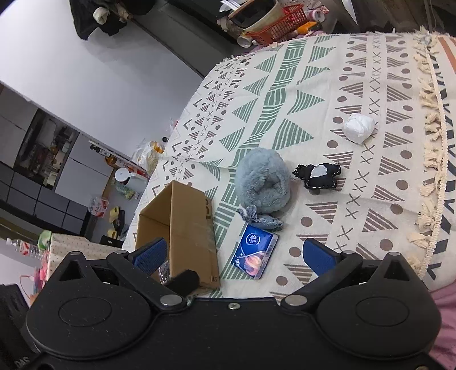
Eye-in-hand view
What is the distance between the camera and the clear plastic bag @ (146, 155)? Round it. About 133 cm.
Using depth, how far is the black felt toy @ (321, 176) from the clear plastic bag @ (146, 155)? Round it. Around 129 cm.
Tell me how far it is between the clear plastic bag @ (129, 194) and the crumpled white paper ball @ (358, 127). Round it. About 192 cm.
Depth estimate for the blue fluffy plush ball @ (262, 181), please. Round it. Roughly 27 cm from the viewpoint.
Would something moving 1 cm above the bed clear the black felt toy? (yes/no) No
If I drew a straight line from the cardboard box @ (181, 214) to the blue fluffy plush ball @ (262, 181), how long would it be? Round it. Just about 15 cm.
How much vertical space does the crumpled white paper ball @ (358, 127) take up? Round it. Its top is 2 cm up.
